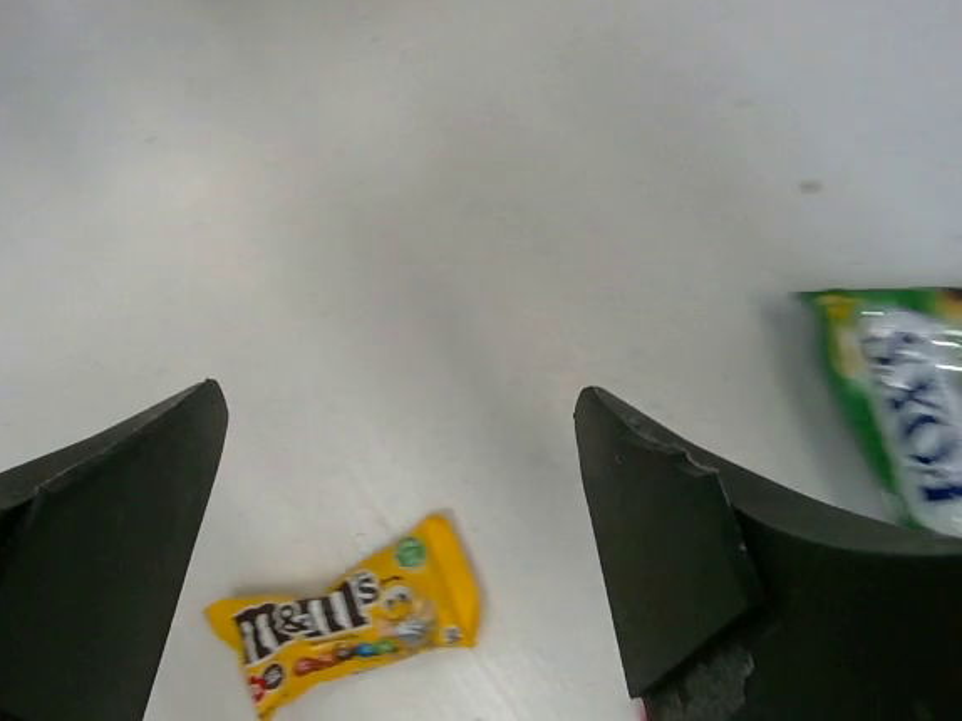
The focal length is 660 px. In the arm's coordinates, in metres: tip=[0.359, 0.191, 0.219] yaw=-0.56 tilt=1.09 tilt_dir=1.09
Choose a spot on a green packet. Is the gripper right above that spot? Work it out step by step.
Green packet: at (892, 342)
Spot straight below the gripper: (476, 433)
Error right in the picture ≈ 0.186 m
Error up in the picture ≈ 0.036 m
Picture right, in the arm's axes = (cos(yaw), sin(yaw)) = (cos(-0.56), sin(-0.56)) = (0.847, -0.531)
Picture up, in the arm's axes = (-sin(yaw), cos(yaw)) = (0.531, 0.847)
Move = error right * picture right + error up * picture up = 0.186 * (0.847, -0.531) + 0.036 * (0.531, 0.847) = (0.177, -0.068) m
Target = tip + move = (0.359, 0.191) + (0.177, -0.068) = (0.536, 0.123) m
Distance to move = sqrt(0.177^2 + (-0.068)^2) = 0.190 m
Lined up (within 0.02 m)? 0.190 >= 0.02, so no
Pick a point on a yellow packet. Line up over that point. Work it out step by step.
Yellow packet: at (409, 602)
Spot straight below the gripper: (476, 433)
Error right in the picture ≈ -0.032 m
Error up in the picture ≈ -0.081 m
Picture right, in the arm's axes = (cos(yaw), sin(yaw)) = (cos(-0.56), sin(-0.56)) = (0.847, -0.531)
Picture up, in the arm's axes = (-sin(yaw), cos(yaw)) = (0.531, 0.847)
Move = error right * picture right + error up * picture up = -0.032 * (0.847, -0.531) + (-0.081) * (0.531, 0.847) = (-0.070, -0.052) m
Target = tip + move = (0.359, 0.191) + (-0.070, -0.052) = (0.289, 0.139) m
Distance to move = sqrt((-0.070)^2 + (-0.052)^2) = 0.087 m
Lined up already (within 0.02 m)? 0.087 >= 0.02, so no
